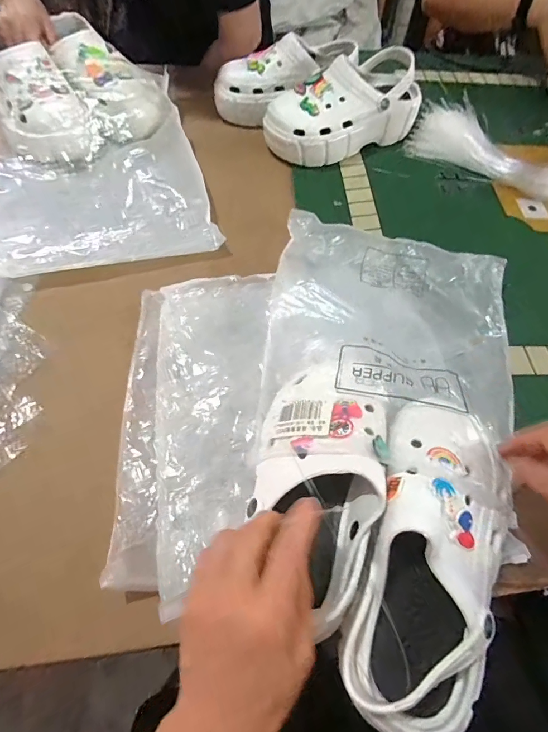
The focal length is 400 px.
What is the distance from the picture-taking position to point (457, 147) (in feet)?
2.191

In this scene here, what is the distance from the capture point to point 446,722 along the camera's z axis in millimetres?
269

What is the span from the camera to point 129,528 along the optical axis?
1.182 ft

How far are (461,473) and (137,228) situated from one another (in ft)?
1.557

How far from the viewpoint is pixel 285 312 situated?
45.8 centimetres

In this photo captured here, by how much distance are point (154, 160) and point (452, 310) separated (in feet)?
1.469

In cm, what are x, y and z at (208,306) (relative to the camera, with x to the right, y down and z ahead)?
(-7.8, -7.1, 48.1)

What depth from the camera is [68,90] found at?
589mm

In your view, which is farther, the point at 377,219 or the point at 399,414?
the point at 377,219

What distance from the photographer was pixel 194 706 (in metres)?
0.211

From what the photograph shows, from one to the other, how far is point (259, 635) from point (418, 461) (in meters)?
0.178

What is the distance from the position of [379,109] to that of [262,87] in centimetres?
19.9

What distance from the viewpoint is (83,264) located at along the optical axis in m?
0.504

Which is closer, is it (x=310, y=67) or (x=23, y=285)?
(x=23, y=285)

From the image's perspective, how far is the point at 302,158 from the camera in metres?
0.640

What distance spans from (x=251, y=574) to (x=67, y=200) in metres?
0.551

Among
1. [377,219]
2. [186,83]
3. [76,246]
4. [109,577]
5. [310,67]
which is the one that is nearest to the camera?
[109,577]

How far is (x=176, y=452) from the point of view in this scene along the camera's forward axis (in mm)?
399

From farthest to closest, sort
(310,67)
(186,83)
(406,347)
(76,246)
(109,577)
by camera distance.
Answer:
(186,83), (310,67), (76,246), (406,347), (109,577)

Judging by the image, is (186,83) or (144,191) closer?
(144,191)

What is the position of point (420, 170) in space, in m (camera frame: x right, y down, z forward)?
(0.244, -0.326, 0.670)

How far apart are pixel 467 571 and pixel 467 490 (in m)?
0.058

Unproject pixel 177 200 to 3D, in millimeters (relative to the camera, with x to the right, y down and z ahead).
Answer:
(-131, -225, 547)
